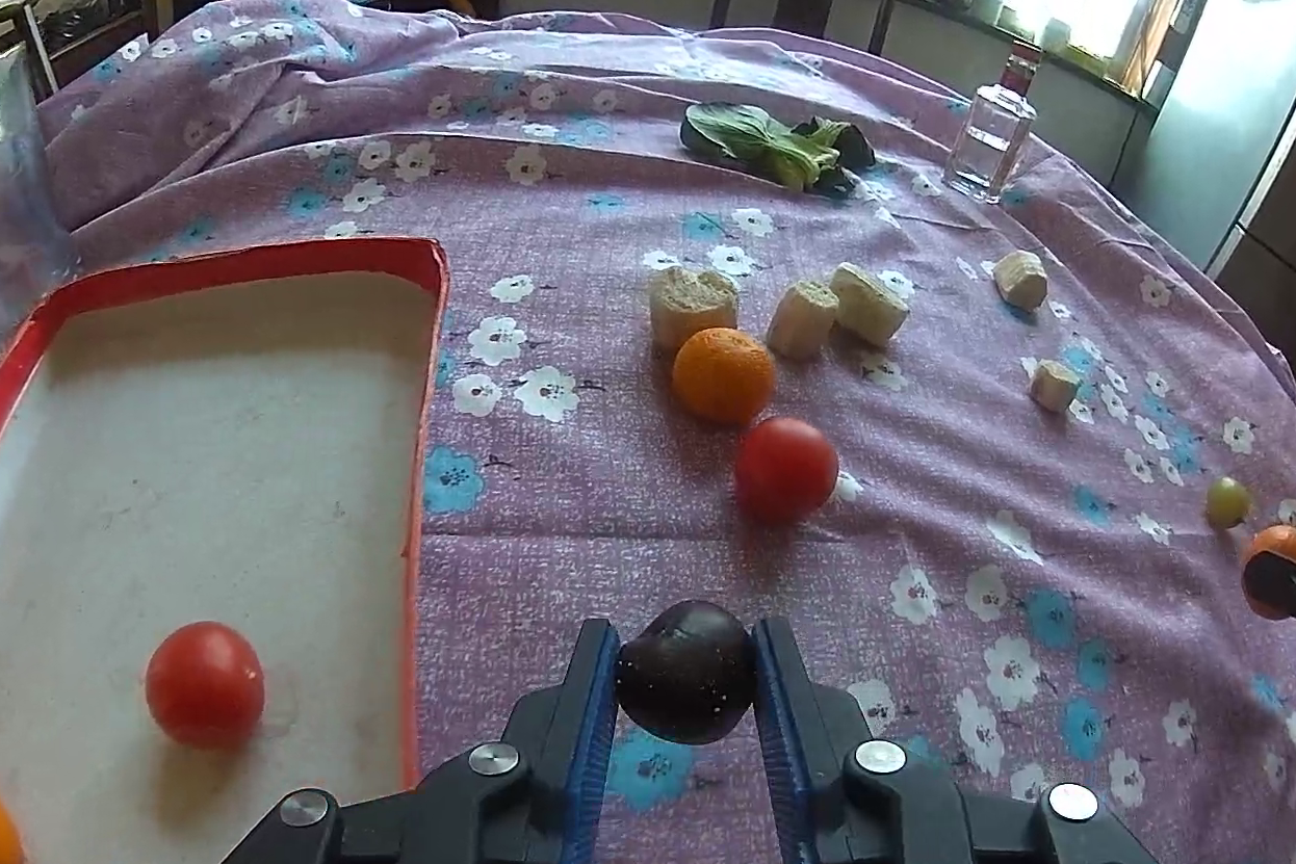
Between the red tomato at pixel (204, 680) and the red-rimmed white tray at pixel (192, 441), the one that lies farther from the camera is the red-rimmed white tray.
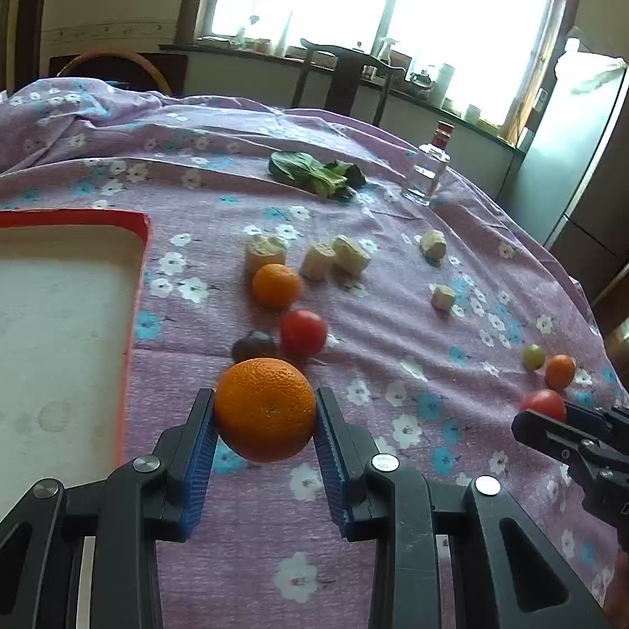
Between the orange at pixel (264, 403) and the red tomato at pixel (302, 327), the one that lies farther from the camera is the red tomato.
